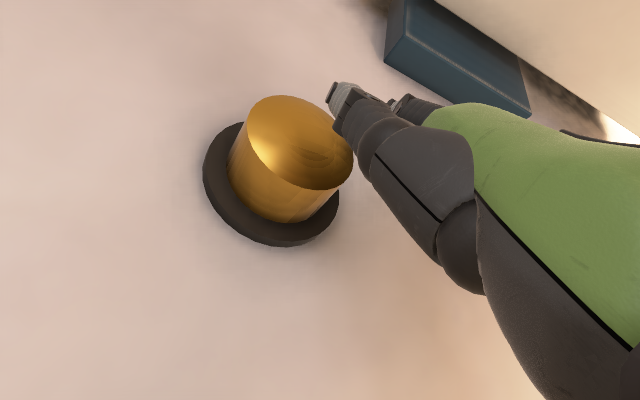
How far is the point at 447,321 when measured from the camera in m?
0.233

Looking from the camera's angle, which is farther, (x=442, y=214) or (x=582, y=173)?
(x=442, y=214)

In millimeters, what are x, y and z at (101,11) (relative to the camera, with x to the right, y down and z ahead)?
(-122, -105, 230)

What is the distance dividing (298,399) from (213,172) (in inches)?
4.33

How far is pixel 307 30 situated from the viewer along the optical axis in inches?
12.52

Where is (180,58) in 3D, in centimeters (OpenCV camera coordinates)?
(-8.1, -8.2, 24.0)

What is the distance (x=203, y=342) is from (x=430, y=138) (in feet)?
0.397

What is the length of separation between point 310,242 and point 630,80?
1.228 feet

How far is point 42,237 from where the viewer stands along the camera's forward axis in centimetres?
15.8

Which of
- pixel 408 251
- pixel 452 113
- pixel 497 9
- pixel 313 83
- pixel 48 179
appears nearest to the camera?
pixel 452 113

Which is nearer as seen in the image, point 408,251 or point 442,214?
point 442,214

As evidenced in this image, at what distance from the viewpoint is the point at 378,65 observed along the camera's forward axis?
1.120 feet

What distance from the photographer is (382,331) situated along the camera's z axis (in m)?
0.209

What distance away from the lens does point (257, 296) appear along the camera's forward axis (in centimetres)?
18.7

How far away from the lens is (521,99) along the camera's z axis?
0.369m

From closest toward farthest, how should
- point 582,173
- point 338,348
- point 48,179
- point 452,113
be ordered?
1. point 582,173
2. point 452,113
3. point 48,179
4. point 338,348

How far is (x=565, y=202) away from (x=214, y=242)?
154mm

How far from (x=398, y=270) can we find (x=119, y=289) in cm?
14.4

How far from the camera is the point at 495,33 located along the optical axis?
377mm

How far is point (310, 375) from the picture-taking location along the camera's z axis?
7.06 inches

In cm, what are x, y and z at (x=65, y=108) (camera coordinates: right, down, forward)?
(-11.7, -4.2, 18.9)

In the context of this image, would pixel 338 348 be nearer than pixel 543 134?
No

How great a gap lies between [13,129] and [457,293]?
24.1cm
